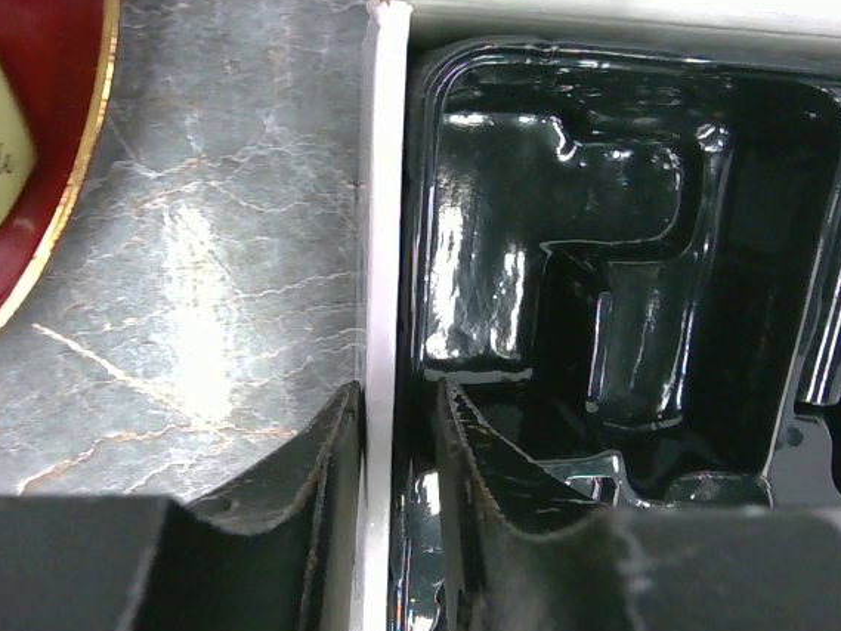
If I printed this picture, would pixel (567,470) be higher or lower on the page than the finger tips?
lower
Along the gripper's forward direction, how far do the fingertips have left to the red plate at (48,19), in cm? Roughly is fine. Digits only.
7
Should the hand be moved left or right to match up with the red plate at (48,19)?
left
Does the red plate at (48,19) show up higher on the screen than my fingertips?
yes
